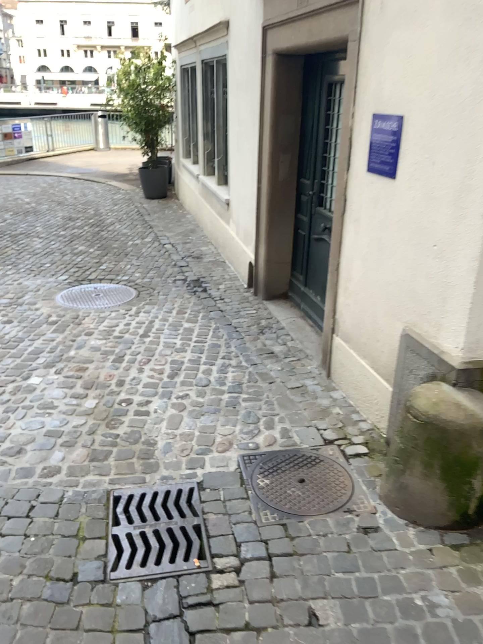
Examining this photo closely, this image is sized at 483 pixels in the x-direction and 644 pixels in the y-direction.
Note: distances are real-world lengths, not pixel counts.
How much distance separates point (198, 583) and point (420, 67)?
7.22ft

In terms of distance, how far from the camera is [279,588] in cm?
189

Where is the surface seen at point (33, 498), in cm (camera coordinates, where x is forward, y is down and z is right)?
(232, 79, -89)

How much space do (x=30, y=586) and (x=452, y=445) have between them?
5.31ft

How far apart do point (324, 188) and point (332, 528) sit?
8.32ft

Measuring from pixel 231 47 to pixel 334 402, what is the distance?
3.52 meters

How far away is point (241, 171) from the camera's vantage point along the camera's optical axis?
194 inches

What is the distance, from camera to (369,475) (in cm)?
252

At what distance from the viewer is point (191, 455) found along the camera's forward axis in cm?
270

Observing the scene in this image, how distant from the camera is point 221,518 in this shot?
2264 mm

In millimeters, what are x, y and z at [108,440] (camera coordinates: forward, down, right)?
(2773, 643, -679)

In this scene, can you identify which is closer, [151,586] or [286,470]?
[151,586]

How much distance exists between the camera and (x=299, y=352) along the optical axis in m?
3.85

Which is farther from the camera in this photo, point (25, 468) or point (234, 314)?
point (234, 314)

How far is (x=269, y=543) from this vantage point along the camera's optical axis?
2105 mm

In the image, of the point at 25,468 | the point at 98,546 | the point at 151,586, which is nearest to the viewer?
the point at 151,586

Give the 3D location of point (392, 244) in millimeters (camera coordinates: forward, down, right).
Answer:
(2557, -336, 719)

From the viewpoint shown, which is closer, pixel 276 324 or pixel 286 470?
pixel 286 470

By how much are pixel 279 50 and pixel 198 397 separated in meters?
2.53

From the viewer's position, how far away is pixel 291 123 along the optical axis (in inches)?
166

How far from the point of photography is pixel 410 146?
7.71ft

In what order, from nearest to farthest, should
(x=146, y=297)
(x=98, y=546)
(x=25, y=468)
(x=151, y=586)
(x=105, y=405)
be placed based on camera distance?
(x=151, y=586) < (x=98, y=546) < (x=25, y=468) < (x=105, y=405) < (x=146, y=297)

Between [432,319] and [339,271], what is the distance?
2.93 ft
